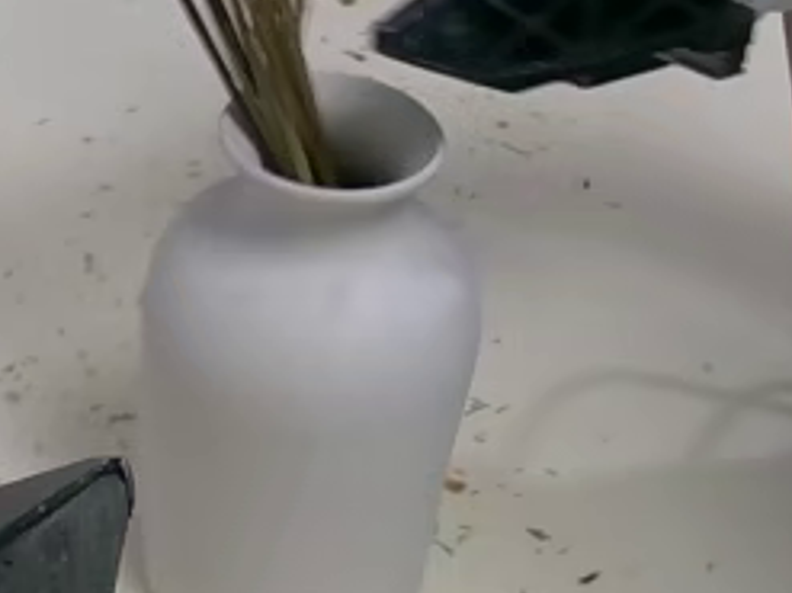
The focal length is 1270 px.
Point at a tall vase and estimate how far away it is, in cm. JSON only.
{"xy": [312, 312], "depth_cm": 24.3}
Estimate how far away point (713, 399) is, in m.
0.415
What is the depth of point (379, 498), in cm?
27.4
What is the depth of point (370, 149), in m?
0.261
